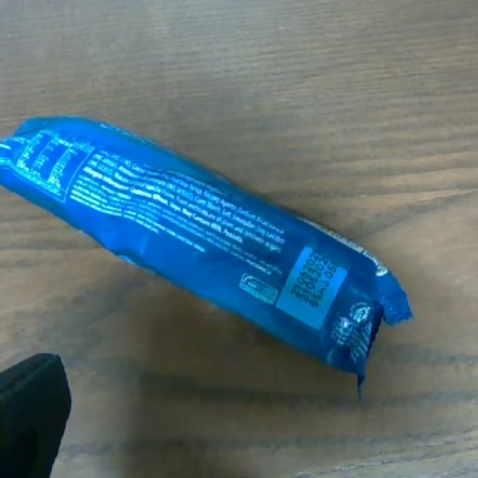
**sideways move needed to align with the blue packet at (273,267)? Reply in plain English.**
From here, 0.3 cm left.

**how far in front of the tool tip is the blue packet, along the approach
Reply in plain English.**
Estimated 7.0 cm.

